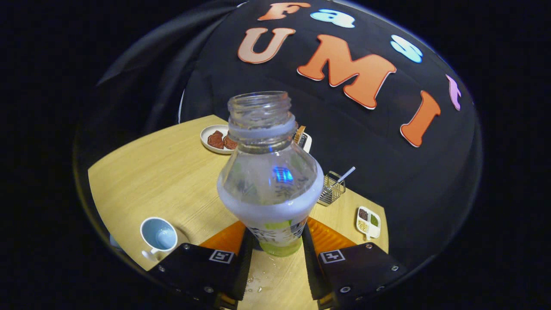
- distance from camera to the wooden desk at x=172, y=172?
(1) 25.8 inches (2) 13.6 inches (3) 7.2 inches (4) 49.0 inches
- 2
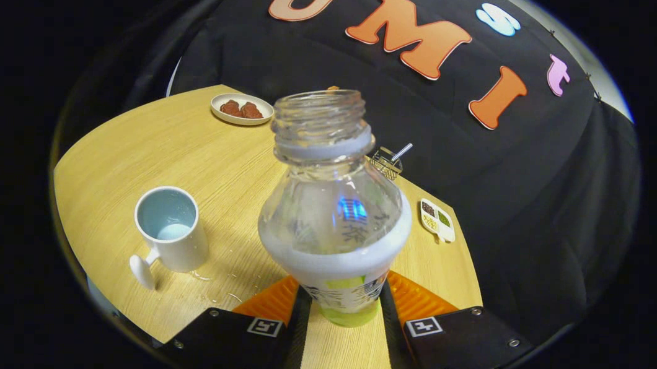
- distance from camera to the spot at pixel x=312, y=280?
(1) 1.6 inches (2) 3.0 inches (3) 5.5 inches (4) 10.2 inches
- 2
